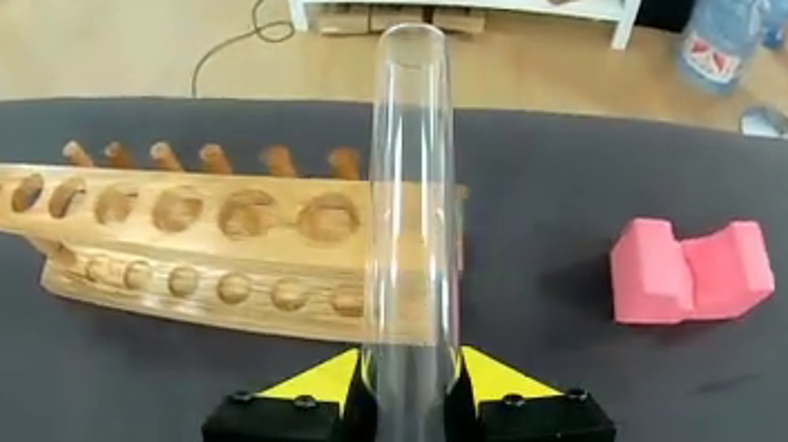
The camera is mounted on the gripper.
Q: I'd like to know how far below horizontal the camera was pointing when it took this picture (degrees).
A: 59 deg
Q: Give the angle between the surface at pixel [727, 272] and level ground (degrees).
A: 51 deg
